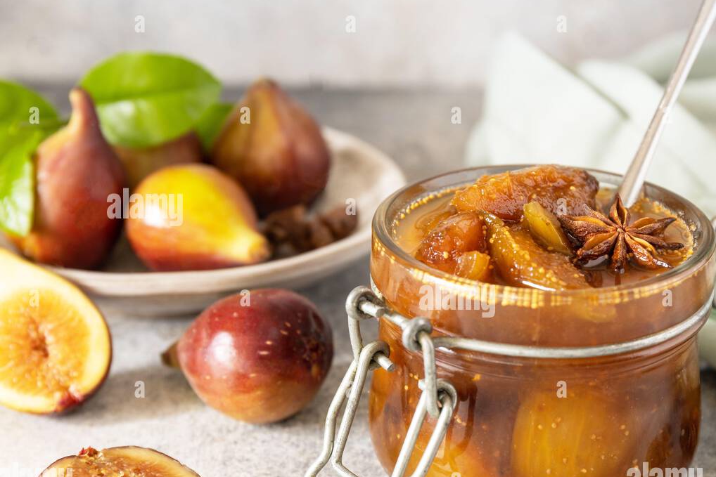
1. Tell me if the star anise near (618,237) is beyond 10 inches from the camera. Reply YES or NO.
YES
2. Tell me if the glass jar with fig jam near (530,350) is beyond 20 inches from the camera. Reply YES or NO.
NO
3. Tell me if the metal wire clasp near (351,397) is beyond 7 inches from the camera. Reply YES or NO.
YES
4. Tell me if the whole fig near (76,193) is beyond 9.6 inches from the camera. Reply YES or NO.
YES
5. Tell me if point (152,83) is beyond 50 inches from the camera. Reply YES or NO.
NO
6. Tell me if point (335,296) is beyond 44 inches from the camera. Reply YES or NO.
NO
